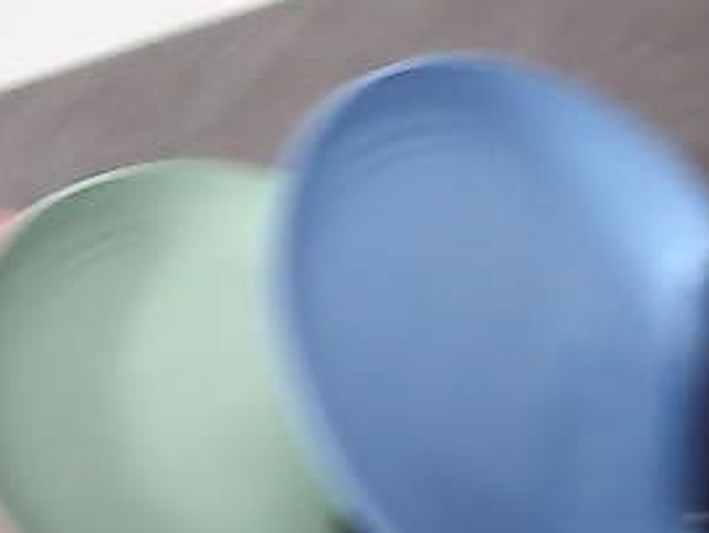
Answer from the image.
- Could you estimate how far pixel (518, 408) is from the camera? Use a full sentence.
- Measured from the camera, pixel (518, 408) is 14.2 inches away.
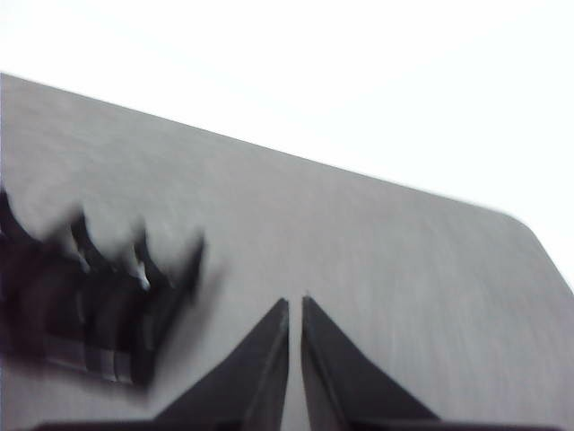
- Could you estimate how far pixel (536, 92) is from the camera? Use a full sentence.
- Measured from the camera, pixel (536, 92) is 24.2 inches away.
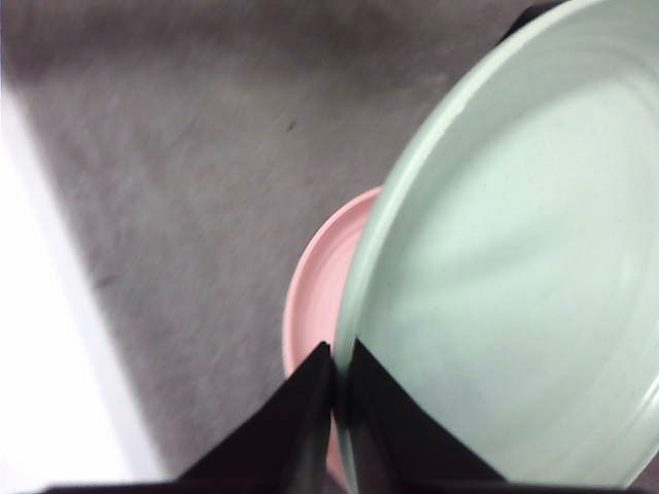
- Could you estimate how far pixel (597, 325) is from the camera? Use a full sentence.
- Measured from the camera, pixel (597, 325) is 7.8 inches away.
